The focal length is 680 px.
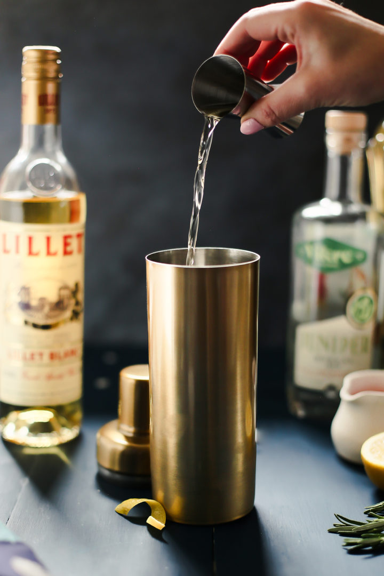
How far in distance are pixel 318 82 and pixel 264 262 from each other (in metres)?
0.57

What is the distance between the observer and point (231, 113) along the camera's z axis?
723 mm

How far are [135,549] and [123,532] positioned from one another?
31 mm

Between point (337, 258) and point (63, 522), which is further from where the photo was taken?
point (337, 258)

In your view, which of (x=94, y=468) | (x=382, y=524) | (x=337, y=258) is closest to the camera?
(x=382, y=524)

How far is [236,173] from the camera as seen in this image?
46.0 inches

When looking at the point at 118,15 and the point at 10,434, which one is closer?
the point at 10,434

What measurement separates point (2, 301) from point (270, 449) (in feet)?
1.26

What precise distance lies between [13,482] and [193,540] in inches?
9.0

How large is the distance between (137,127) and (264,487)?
666 mm

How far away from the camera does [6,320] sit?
84cm

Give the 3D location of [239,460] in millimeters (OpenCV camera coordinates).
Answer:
(46, 165, 647)

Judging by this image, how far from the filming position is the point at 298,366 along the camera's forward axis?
0.97 metres

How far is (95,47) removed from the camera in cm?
113

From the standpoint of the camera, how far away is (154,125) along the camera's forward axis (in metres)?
1.16

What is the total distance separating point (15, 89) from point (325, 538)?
2.82 ft

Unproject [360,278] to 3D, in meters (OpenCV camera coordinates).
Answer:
(0.23, -0.01, 0.94)

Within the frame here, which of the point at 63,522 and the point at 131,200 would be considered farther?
the point at 131,200

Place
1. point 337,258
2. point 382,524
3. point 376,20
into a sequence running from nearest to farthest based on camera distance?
point 382,524 < point 337,258 < point 376,20

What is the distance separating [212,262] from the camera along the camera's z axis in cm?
71

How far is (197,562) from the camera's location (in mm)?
599

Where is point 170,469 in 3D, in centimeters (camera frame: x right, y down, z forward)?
(-2, 17, 65)

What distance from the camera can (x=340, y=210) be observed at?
95cm
